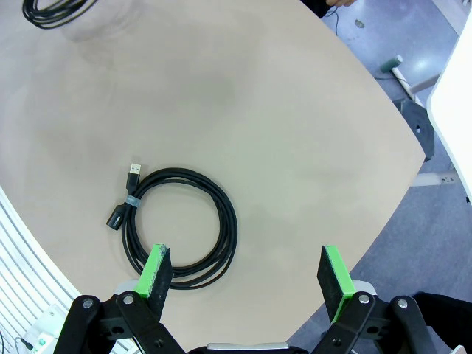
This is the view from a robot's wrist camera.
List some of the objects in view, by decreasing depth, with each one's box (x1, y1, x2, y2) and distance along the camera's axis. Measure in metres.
white table: [427, 13, 472, 198]; 0.491 m
white power strip: [23, 305, 66, 354]; 0.392 m
white table: [0, 0, 424, 350]; 0.380 m
coiled black USB cable: [107, 164, 237, 290]; 0.347 m

